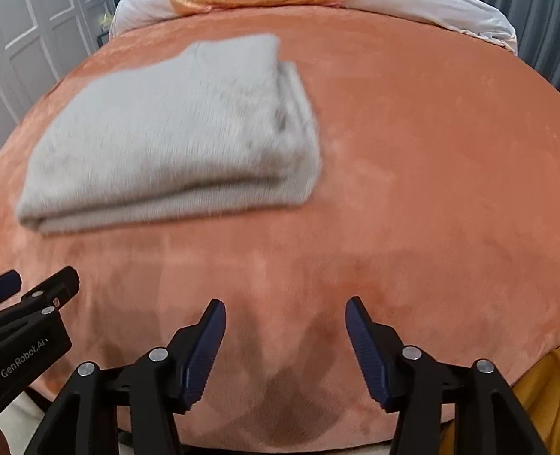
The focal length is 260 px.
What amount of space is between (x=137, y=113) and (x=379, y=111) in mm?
224

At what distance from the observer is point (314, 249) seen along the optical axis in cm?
15.9

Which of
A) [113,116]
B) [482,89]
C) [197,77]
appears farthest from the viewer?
[482,89]

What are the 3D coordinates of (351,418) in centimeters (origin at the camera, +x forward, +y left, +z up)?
(10.4, -3.6, -9.6)

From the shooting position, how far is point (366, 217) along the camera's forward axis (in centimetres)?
17.0

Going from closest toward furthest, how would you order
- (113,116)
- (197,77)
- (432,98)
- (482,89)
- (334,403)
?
(334,403)
(113,116)
(197,77)
(432,98)
(482,89)

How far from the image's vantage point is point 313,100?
10.05 inches

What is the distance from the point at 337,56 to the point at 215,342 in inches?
16.07

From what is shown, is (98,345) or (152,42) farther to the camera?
(152,42)

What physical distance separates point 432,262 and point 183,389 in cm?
15.4

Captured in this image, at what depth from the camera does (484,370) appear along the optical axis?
0.055 meters

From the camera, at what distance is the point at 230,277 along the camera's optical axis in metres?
0.152

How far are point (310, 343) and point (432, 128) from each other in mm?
238

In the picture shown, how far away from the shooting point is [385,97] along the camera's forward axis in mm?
261

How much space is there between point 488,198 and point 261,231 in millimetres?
192

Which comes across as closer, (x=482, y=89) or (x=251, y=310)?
(x=251, y=310)

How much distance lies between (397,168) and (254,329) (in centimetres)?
16.0

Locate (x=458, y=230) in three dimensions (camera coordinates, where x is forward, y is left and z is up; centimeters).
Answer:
(16.0, -12.9, -0.1)

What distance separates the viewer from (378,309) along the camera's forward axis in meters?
0.136

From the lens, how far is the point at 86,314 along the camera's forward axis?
13.9cm

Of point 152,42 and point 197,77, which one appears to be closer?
point 197,77

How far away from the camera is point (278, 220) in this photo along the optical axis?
0.172 meters

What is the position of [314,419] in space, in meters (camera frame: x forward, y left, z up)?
(0.106, -0.017, -0.095)
